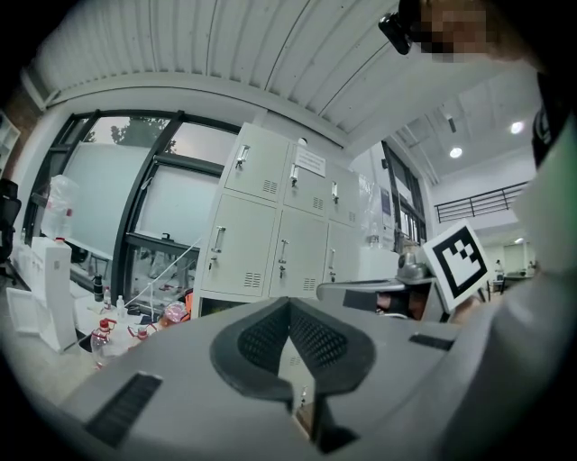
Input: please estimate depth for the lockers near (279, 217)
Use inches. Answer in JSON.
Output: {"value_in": 26.0}
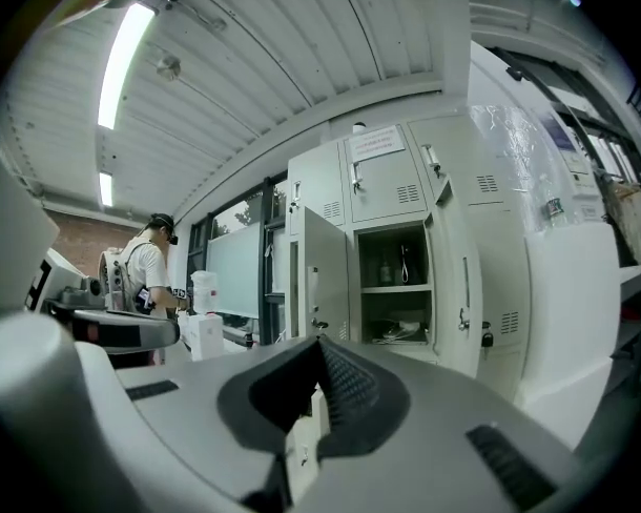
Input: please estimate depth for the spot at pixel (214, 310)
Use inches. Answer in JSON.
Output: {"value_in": 59.6}
